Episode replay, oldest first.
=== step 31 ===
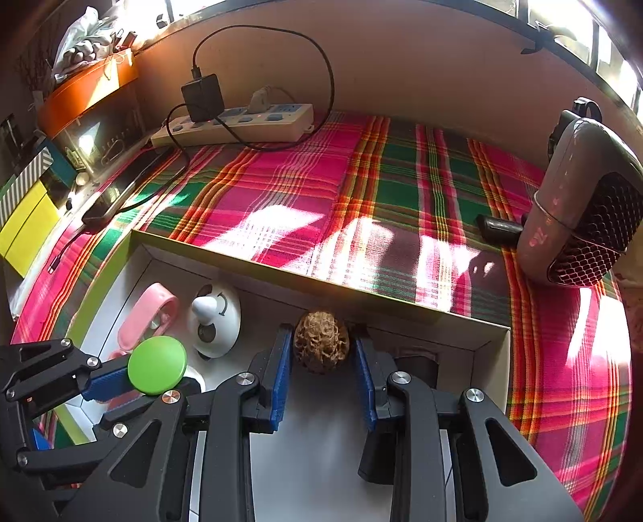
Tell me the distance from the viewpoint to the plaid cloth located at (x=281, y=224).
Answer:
17.9 cm
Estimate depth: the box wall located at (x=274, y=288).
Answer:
12.7 cm
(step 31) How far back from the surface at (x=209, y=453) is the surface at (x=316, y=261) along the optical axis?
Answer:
11.4 cm
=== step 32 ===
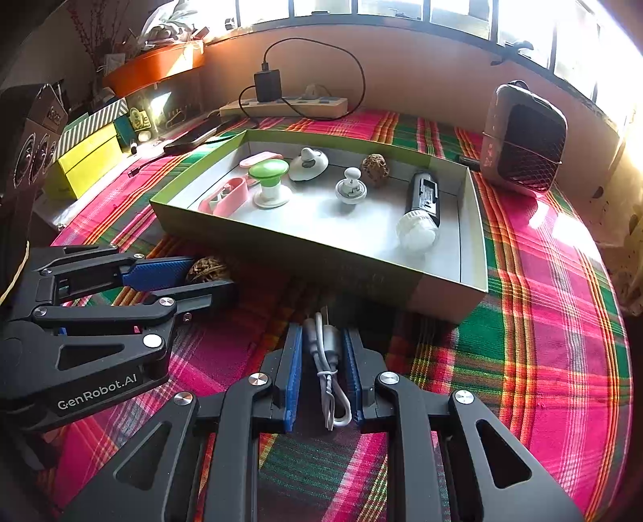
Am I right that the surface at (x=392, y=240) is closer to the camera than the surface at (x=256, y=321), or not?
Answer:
No
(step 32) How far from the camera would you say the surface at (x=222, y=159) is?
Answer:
22.6 cm
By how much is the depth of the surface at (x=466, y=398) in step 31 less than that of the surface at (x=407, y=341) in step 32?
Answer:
6.4 cm
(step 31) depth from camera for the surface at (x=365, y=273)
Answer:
15.2 cm
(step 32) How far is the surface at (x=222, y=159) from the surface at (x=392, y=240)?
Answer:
18.8 cm
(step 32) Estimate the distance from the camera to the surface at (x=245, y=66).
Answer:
41.4 cm
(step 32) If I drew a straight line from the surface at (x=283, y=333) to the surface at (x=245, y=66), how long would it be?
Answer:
60.6 cm
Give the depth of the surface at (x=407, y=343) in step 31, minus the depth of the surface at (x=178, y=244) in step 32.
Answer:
-5.8 cm
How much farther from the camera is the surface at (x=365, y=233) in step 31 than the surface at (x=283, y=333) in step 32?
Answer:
3.7 cm
